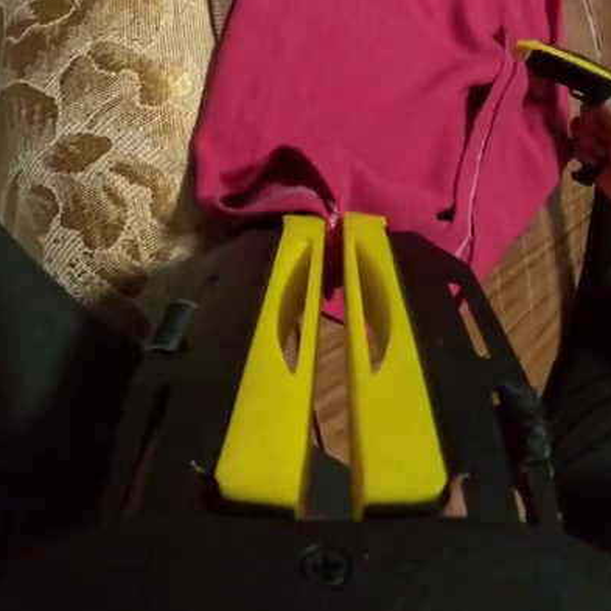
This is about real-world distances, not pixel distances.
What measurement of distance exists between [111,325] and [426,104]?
384mm

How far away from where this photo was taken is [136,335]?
12.55 inches

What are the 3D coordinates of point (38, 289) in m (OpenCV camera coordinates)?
(-0.168, -0.004, 0.248)

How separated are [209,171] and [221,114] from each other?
0.162 feet

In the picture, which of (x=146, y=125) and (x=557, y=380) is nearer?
(x=146, y=125)

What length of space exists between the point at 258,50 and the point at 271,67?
18mm

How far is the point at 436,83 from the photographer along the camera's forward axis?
0.439 m

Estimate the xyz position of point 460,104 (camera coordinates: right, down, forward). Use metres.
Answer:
(0.185, -0.232, 0.460)

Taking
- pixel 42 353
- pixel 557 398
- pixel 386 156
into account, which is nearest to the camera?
pixel 42 353

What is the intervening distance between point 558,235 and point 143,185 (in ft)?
2.520

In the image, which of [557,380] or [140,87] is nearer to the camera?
[140,87]

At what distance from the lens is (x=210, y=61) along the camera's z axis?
29.5cm

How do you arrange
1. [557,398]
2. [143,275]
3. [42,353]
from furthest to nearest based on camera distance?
[557,398] > [143,275] > [42,353]

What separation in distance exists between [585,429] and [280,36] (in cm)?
87.7

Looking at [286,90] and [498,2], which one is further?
[498,2]

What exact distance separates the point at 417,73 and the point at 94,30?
0.337 m

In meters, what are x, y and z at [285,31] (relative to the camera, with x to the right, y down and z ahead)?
(-0.019, -0.226, 0.318)

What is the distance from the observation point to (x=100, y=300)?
0.312 m

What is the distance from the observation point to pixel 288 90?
33.3cm

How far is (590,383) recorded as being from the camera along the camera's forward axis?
31.24 inches

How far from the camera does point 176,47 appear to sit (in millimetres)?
280

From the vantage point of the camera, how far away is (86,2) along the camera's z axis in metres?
0.256

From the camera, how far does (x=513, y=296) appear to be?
645 mm
